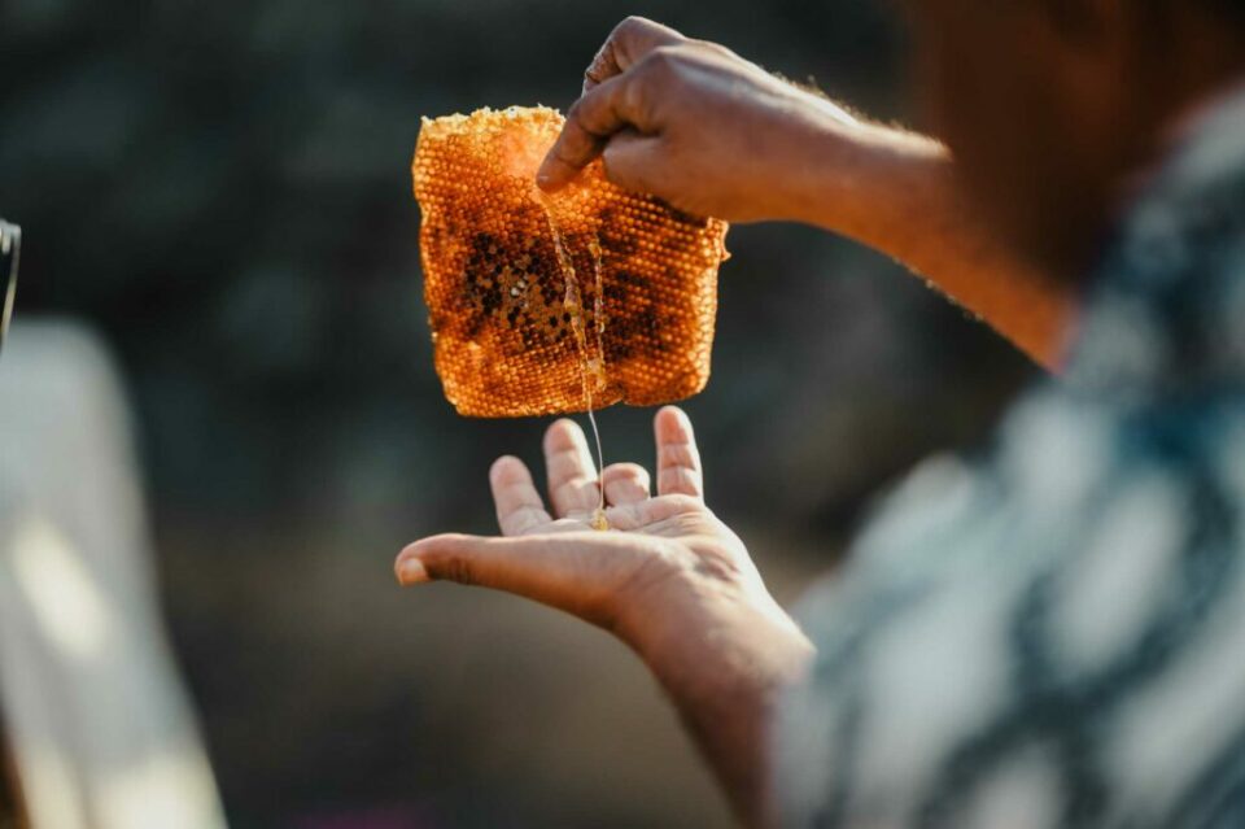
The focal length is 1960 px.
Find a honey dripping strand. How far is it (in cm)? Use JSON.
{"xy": [581, 344], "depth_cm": 86.4}
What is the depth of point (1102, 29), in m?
0.605
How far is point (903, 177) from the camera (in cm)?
74.1
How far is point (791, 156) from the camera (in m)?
0.764
